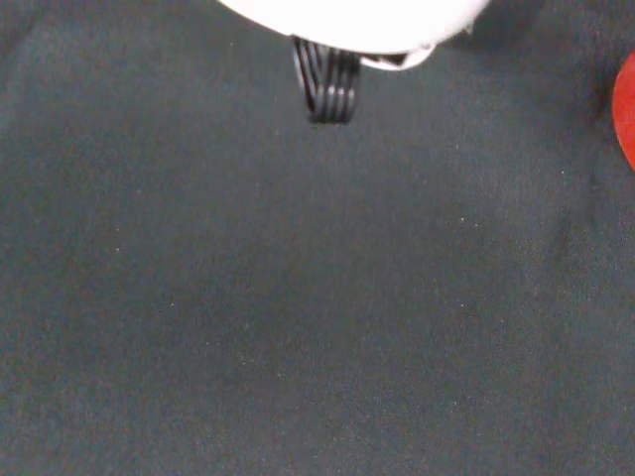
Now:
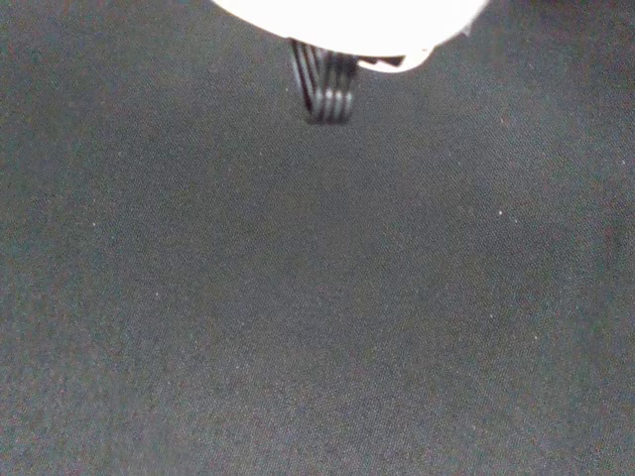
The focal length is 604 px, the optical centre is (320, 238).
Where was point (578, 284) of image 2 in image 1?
[534, 274]
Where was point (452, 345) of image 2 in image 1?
[431, 333]
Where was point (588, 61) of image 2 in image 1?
[523, 94]
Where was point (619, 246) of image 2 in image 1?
[565, 240]
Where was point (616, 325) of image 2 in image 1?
[571, 307]
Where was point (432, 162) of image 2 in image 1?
[401, 181]
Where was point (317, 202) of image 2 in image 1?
[307, 220]
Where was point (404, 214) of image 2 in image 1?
[381, 225]
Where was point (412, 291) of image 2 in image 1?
[393, 289]
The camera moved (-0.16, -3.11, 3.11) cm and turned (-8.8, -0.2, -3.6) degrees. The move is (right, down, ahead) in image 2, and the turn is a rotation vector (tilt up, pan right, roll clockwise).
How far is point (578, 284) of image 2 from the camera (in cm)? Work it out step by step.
Same point in image 1: (534, 274)
Lens distortion: small
With the camera's turn undone = (534, 274) rotated by (8.8, 0.2, 3.6) degrees = (537, 195)
Disparity in y = 195 - 284 = -89 px
Pixels from centre = 195 - 238 = -43 px
Depth = (focal length × move down - pixels from centre × move ahead) / disparity = (604 × (-3.11) - (-43) × 3.11) / (-89) = (-1878.44 - (-133.73)) / (-89) = -1744.71 / (-89) = 19.6 cm
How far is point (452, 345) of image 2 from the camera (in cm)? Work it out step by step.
Same point in image 1: (431, 333)
Lens distortion: small
With the camera's turn undone = (431, 333) rotated by (8.8, 0.2, 3.6) degrees = (429, 246)
Disparity in y = 246 - 345 = -99 px
Pixels from centre = 246 - 238 = 8 px
Depth = (focal length × move down - pixels from centre × move ahead) / disparity = (604 × (-3.11) - 8 × 3.11) / (-99) = (-1878.44 - 24.88) / (-99) = -1903.32 / (-99) = 19.2 cm
